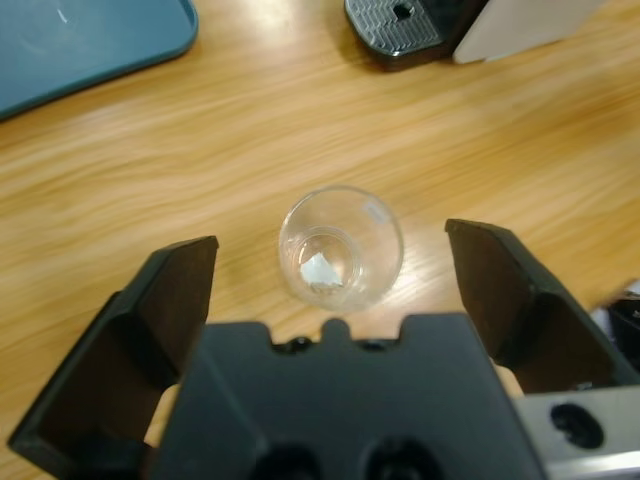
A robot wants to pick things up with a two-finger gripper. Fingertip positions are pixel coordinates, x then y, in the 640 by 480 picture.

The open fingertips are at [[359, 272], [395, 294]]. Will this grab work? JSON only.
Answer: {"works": true}

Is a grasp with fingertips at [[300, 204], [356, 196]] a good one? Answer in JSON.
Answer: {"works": false, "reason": "slips"}

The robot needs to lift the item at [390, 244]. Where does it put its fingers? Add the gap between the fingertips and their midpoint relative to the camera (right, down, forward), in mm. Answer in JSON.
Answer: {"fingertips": [[344, 239], [371, 181]], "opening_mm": 53, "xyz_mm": [24, -38, 227]}

